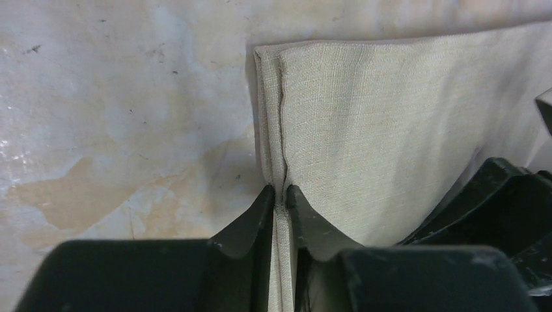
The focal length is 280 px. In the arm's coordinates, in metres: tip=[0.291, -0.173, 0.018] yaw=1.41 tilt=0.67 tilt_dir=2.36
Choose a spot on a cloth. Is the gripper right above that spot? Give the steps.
Cloth: pixel (390, 112)
Spot straight below the gripper: (280, 191)
Error right in the picture ≈ 0.070 m
Error up in the picture ≈ 0.038 m
Picture right, in the arm's axes = (cos(yaw), sin(yaw)) = (cos(1.41), sin(1.41)) = (0.160, 0.987)
Picture up, in the arm's axes = (-sin(yaw), cos(yaw)) = (-0.987, 0.160)
Move = error right * picture right + error up * picture up = 0.070 * (0.160, 0.987) + 0.038 * (-0.987, 0.160) = (-0.026, 0.075) m
Goal = tip + move = (0.291, -0.173) + (-0.026, 0.075) = (0.265, -0.098) m
Distance to move = sqrt((-0.026)^2 + 0.075^2) = 0.079 m
Lined up (within 0.02 m)? 0.079 >= 0.02, so no
